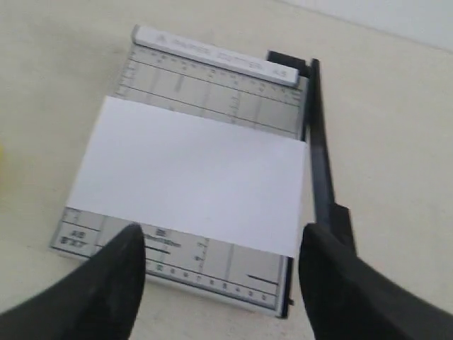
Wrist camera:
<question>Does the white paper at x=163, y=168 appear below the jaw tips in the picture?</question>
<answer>No.</answer>
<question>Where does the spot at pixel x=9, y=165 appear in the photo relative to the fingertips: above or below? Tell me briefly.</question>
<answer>The spot at pixel x=9, y=165 appears above the fingertips in the photo.</answer>
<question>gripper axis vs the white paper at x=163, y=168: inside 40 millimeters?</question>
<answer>No</answer>
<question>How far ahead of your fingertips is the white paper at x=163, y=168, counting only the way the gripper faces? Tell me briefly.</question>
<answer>Something like 172 millimeters.</answer>
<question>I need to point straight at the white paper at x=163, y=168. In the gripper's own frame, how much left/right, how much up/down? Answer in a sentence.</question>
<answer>Move 50 millimeters left and 42 millimeters down.</answer>
